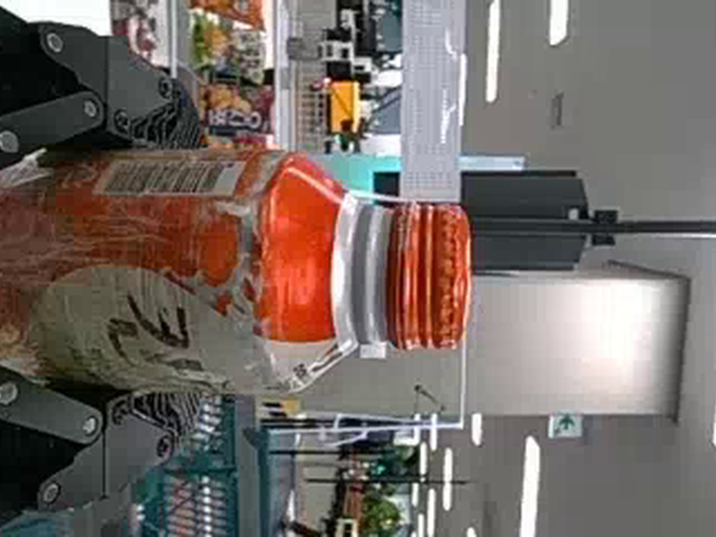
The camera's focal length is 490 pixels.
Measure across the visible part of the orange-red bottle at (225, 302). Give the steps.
Actual size ≈ 6.3 cm
Endpoints: (224, 392), (228, 153)
Apparent size = √((228 − 224)² + (392 − 153)²) = 239 px
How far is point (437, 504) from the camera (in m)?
7.230
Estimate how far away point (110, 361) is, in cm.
12.7
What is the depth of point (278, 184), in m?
0.117
